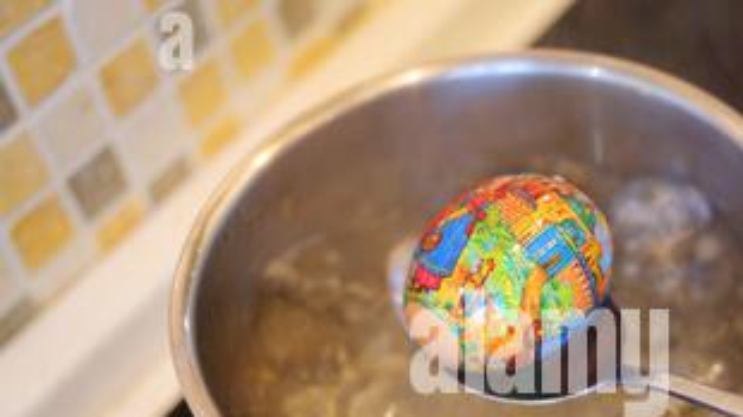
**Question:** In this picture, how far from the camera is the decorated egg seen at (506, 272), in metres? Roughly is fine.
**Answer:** 0.45m

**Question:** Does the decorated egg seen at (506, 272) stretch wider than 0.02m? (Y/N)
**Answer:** Y

